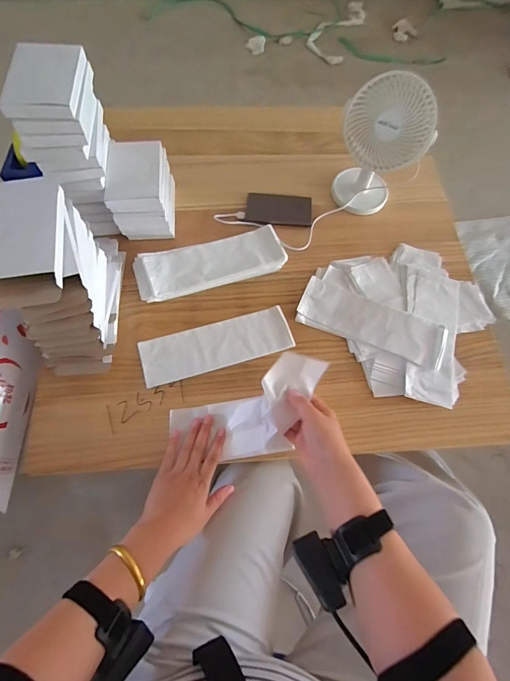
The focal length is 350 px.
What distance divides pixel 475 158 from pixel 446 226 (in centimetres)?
124.7

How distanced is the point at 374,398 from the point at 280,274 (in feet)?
0.889

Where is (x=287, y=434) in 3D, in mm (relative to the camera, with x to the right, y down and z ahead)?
(47, 137, 515)

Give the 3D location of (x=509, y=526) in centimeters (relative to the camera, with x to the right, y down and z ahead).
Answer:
(71.4, 52.2, 99.3)

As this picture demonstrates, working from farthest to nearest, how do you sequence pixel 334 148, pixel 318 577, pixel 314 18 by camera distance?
pixel 314 18 > pixel 334 148 > pixel 318 577

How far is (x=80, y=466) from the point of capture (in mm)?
525

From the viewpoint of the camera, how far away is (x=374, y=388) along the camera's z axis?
57.5 centimetres

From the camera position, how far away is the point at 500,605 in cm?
93.6

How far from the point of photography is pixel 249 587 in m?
0.454

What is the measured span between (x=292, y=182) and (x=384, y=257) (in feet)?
0.791

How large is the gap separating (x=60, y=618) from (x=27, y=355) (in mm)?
417

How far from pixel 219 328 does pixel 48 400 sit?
0.286 meters

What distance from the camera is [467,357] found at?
611 millimetres

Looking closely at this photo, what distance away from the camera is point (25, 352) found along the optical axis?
60.7cm

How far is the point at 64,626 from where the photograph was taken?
0.333m

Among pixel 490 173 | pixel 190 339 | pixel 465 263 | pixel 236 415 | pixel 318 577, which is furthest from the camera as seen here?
pixel 490 173

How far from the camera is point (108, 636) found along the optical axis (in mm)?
348

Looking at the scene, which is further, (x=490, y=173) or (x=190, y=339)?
(x=490, y=173)

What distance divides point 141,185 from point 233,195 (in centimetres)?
20.5

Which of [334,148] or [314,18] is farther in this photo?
[314,18]

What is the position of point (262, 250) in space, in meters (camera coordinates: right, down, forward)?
(0.014, -0.165, 0.652)

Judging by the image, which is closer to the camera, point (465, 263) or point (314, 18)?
point (465, 263)

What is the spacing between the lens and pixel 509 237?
1.364m
